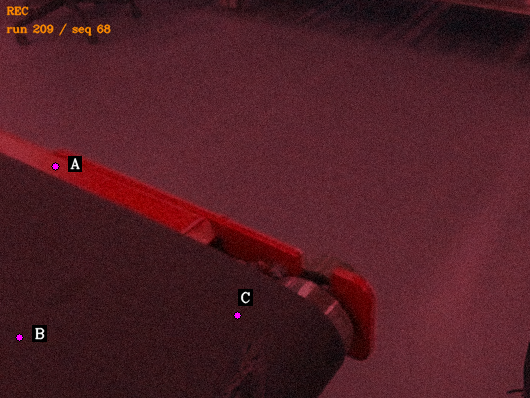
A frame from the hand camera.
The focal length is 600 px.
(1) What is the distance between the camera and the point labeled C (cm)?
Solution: 46.3 cm
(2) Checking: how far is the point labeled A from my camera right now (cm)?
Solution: 66.8 cm
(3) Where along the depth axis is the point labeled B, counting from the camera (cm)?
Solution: 46.9 cm
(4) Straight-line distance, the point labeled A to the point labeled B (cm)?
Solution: 24.4 cm
